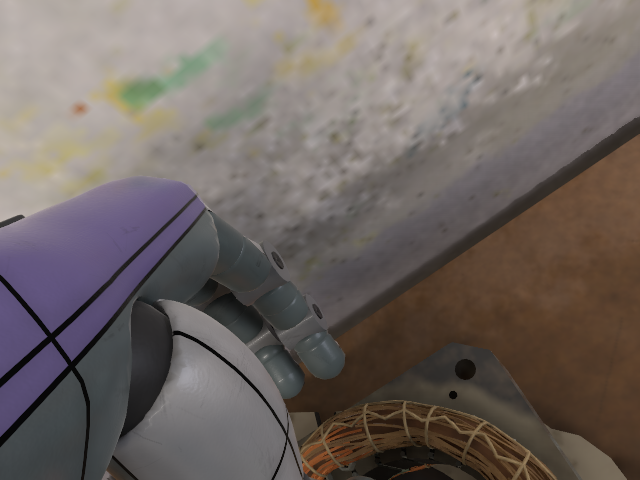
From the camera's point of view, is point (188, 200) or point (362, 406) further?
point (362, 406)

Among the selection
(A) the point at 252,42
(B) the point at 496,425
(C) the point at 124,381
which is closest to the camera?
(C) the point at 124,381

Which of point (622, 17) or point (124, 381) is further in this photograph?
point (622, 17)

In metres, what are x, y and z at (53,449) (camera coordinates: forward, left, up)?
(0.062, 0.030, -0.023)

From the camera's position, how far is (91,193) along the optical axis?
0.369 feet

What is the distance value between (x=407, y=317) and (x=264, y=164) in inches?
4.49

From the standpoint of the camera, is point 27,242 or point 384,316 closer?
point 27,242

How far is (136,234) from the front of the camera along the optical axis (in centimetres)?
9.9

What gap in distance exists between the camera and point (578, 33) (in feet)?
0.869

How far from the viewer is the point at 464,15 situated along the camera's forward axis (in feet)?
0.753

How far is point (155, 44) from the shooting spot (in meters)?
0.186

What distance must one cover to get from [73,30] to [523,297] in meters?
0.222

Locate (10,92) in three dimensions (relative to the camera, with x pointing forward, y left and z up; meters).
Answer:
(0.179, 0.099, 0.047)

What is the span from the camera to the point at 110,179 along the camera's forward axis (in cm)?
21.9

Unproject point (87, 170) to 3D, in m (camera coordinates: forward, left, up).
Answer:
(0.212, 0.088, 0.026)

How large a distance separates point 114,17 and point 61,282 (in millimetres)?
129

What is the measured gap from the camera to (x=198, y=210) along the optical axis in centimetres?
13.0

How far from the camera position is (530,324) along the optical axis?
0.872ft

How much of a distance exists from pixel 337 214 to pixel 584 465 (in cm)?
15.7

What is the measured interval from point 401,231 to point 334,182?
7.3 cm

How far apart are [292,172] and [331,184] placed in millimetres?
25

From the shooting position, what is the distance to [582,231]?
0.893 ft

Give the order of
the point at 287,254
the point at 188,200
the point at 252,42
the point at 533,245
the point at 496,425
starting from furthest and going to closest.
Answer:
1. the point at 287,254
2. the point at 533,245
3. the point at 252,42
4. the point at 496,425
5. the point at 188,200
